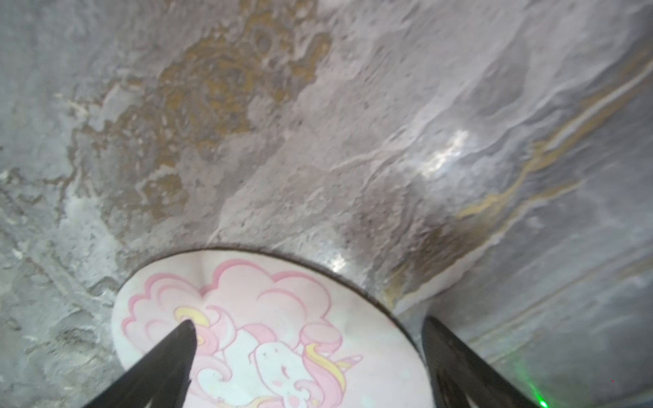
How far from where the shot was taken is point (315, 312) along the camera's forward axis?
10.0cm

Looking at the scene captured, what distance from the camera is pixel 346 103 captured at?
0.224 ft

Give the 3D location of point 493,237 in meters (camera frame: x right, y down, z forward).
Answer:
(0.054, 0.010, 0.079)

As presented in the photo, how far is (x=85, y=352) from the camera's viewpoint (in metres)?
0.14

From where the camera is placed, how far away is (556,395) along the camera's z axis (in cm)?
10.4

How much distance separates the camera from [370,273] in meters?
0.09

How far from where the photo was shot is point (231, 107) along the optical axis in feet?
0.23

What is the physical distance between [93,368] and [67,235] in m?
0.11

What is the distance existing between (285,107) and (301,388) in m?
0.13

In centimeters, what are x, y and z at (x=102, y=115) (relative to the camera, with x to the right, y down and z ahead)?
(-7.9, -2.9, 7.7)

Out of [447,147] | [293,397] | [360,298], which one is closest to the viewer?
[447,147]

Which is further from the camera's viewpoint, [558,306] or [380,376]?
[380,376]

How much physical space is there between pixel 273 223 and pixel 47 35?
9.2cm

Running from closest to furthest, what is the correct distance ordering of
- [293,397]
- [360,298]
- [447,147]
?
[447,147] → [360,298] → [293,397]

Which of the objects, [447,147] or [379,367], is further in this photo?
[379,367]

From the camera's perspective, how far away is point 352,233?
0.08 m

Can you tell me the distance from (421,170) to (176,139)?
0.08m

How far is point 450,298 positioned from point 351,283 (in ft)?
0.12

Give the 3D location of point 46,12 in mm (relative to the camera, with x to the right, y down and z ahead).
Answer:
(-87, -55, 66)

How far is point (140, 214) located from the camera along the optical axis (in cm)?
9.2

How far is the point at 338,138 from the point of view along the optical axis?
0.237 ft

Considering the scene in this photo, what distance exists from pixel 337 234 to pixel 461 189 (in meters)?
0.04
